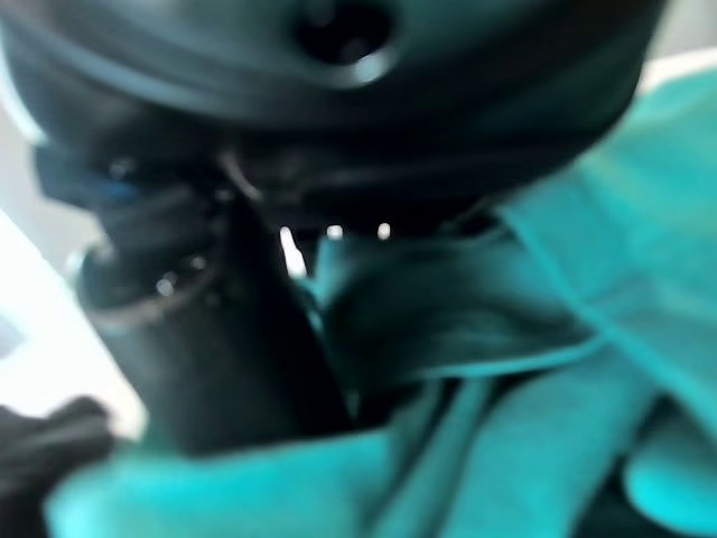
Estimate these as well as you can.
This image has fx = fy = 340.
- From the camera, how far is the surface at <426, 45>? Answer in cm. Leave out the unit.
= 3.8
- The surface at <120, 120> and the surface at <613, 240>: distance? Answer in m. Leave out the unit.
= 0.112
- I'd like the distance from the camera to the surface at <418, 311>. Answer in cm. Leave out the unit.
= 7.6
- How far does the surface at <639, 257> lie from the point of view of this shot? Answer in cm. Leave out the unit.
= 9.0
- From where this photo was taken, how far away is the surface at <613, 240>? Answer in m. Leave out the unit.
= 0.093
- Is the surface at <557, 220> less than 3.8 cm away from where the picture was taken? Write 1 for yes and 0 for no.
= 0
